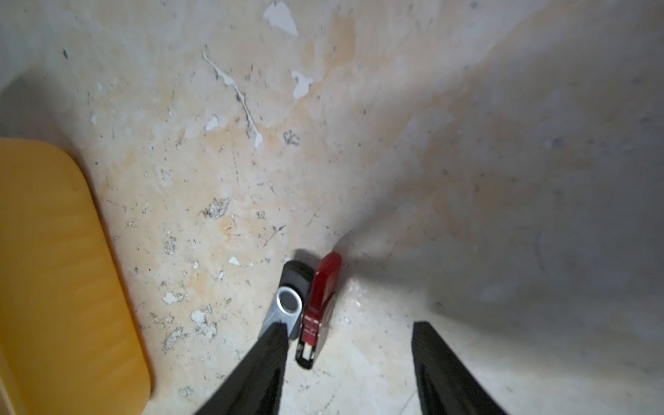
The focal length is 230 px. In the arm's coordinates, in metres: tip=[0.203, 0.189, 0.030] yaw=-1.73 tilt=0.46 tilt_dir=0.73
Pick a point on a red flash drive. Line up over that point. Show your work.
Red flash drive: at (319, 307)
Going straight down, the gripper lands at: (356, 302)
Gap right in the image ≈ -0.012 m
Gap up in the image ≈ 0.005 m (as if seen from straight overhead; perspective puts the point's pixel below the landing spot)
Image right, in the arm's axes = (cos(yaw), sin(yaw)) = (cos(-1.73), sin(-1.73)) = (-0.159, -0.987)
Image up, in the arm's axes = (-sin(yaw), cos(yaw)) = (0.987, -0.159)
Move = gap right × image right + gap up × image up = -0.012 × (-0.159, -0.987) + 0.005 × (0.987, -0.159) = (0.007, 0.011) m
Target = tip + move = (0.203, 0.189) + (0.007, 0.011) = (0.210, 0.200) m
Distance to move = √(0.007² + 0.011²) = 0.013 m
Lined up before the move (within 0.02 m)? 0.013 < 0.02, so yes
